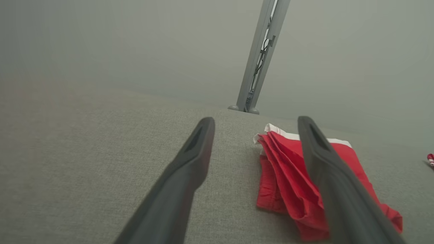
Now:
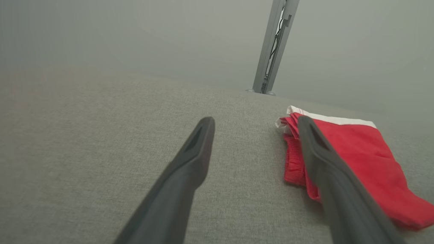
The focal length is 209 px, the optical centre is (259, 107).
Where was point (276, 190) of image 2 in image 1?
[248, 215]
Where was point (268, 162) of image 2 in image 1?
[242, 185]
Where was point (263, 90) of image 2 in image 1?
[247, 105]
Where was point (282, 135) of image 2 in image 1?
[259, 157]
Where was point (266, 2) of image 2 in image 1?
[251, 22]
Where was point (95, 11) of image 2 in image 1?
[79, 21]
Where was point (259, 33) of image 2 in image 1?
[244, 51]
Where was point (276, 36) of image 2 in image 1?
[261, 51]
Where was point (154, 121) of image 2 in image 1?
[129, 141]
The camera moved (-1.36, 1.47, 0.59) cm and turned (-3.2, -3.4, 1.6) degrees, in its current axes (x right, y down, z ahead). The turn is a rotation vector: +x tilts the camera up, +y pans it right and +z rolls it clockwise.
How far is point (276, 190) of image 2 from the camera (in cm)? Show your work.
Match in image 1: (248, 215)
Lens distortion: small
Corrected for the turn = (248, 215) rotated by (3.2, 3.4, -1.6) degrees = (263, 201)
Parallax in x = 263 − 276 = -13 px
Pixels from centre = 263 − 259 = 4 px
Depth = (focal length × move right − pixels from centre × move ahead) ÷ parallax = (209 × (-1.36) − 4 × 0.59) ÷ (-13) = (-284.24 − 2.36) ÷ (-13) = -286.6 ÷ (-13) = 22.0 cm
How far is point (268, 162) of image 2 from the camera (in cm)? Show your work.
Match in image 1: (242, 185)
Lens distortion: small
Corrected for the turn = (242, 185) rotated by (3.2, 3.4, -1.6) degrees = (257, 172)
Parallax in x = 257 − 268 = -11 px
Pixels from centre = 257 − 259 = -2 px
Depth = (focal length × move right − pixels from centre × move ahead) ÷ parallax = (209 × (-1.36) − (-2) × 0.59) ÷ (-11) = (-284.24 − (-1.18)) ÷ (-11) = -283.06 ÷ (-11) = 25.7 cm
